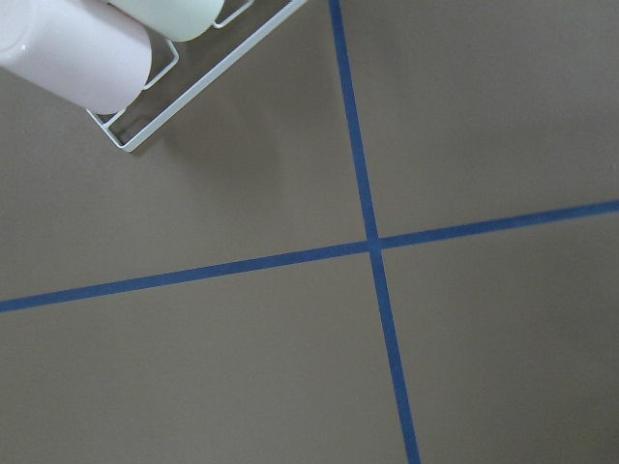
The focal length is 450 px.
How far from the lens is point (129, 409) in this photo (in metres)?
0.388

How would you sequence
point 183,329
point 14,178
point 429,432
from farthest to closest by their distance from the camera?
point 14,178 > point 183,329 > point 429,432

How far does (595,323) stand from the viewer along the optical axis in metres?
0.362

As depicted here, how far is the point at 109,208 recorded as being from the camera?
0.405 metres

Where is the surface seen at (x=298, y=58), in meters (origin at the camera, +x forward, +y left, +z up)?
(0.403, 0.010, 0.158)

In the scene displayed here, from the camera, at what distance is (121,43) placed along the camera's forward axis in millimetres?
297

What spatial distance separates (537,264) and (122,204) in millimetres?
361

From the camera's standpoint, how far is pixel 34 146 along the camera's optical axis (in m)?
0.417

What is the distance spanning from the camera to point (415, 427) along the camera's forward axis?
36.7 cm

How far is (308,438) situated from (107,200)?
0.272 metres

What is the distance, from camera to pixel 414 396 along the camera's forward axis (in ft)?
1.212

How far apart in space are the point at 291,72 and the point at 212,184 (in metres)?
0.122

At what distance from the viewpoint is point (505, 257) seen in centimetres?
37.3

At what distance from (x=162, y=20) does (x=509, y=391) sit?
0.383 metres

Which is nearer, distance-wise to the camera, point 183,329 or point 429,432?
point 429,432

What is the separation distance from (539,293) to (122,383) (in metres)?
0.361

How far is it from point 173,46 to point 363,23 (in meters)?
0.172

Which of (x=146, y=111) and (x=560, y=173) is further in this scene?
(x=146, y=111)

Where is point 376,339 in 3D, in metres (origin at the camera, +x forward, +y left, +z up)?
(0.376, -0.056, -0.088)

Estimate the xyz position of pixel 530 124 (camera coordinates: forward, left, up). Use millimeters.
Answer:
(381, -187, 94)

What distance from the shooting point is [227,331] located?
387mm

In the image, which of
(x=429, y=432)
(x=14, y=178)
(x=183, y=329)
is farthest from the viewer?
(x=14, y=178)
